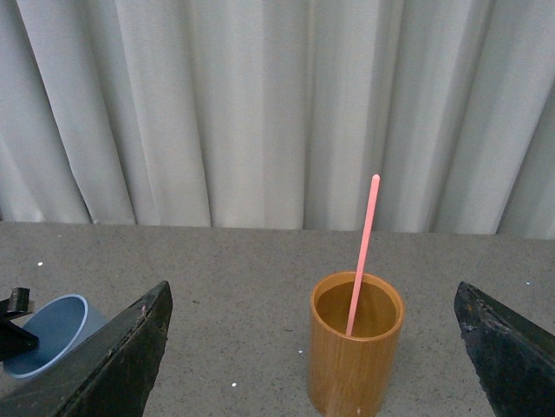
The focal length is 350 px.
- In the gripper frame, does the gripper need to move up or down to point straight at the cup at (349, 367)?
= down
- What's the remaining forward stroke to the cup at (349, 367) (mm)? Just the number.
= 108
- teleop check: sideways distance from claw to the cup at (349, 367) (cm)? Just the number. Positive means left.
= -5.2
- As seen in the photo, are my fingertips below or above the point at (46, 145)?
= below
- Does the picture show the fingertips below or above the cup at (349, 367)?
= above
